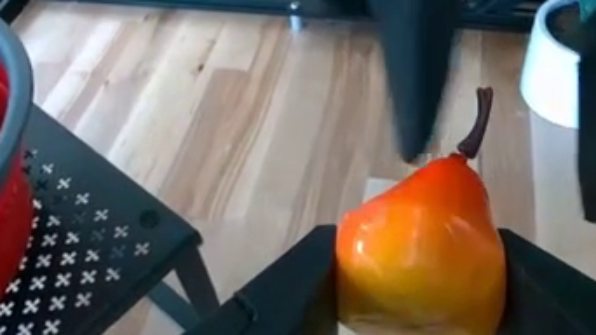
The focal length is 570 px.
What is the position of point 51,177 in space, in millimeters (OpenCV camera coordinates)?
(-127, 5, 309)

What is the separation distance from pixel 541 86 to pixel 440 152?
107 millimetres

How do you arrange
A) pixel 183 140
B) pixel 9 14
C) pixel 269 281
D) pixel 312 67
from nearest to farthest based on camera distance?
1. pixel 269 281
2. pixel 183 140
3. pixel 312 67
4. pixel 9 14

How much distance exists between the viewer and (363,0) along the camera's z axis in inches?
22.80

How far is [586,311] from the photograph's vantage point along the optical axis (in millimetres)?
68

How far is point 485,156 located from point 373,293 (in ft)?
1.314

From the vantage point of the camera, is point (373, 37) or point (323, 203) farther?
point (373, 37)

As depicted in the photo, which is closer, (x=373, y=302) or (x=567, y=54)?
(x=373, y=302)

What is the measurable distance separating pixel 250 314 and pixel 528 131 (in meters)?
0.452

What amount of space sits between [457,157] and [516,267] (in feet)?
0.087

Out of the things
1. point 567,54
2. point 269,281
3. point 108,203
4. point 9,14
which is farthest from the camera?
point 9,14

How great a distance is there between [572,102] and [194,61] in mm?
358

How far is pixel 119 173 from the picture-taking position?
12.00 inches

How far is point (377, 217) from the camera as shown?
9.0 cm

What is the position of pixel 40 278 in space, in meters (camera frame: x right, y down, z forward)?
(-0.115, 0.050, 0.270)

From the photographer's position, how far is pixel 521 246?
0.301 feet

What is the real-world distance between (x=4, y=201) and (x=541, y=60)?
401 mm

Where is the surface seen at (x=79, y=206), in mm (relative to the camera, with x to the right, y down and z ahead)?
(-107, 19, 294)

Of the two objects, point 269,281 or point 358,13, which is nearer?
point 269,281

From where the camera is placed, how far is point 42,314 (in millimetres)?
256

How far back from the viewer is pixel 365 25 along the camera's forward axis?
58.8cm

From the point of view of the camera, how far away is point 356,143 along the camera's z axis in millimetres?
483

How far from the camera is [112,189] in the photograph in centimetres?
29.9
